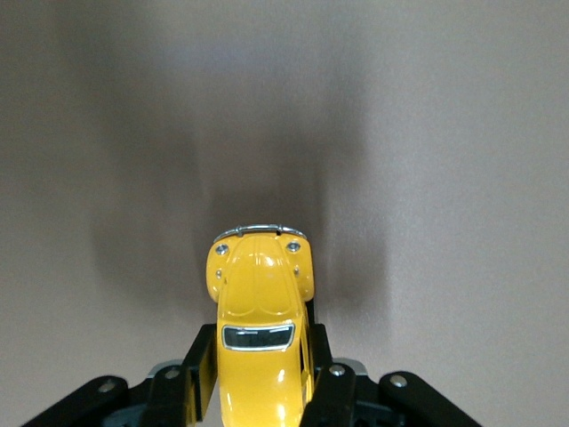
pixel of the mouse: mouse not visible
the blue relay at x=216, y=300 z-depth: not visible
car visible: Y
